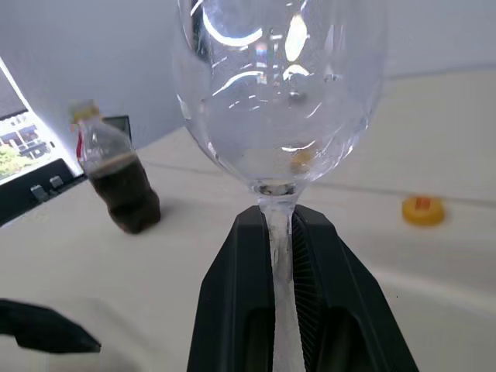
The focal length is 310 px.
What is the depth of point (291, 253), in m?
0.09
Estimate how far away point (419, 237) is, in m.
0.22
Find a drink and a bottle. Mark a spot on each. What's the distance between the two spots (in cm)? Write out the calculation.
Drink: at (119, 181), depth ≈ 34.7 cm
Bottle: at (109, 160), depth ≈ 34.3 cm
Gap in the image plane ≈ 2.5 cm
Depth gap = 34.7 − 34.3 = 0.4 cm
Straight-line distance = √(gap in the image plane² + depth gap²) = √(2.5² + 0.4²) = 2.5 cm
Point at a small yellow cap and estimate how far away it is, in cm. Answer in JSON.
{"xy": [422, 211], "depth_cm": 23.7}
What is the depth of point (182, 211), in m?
0.39
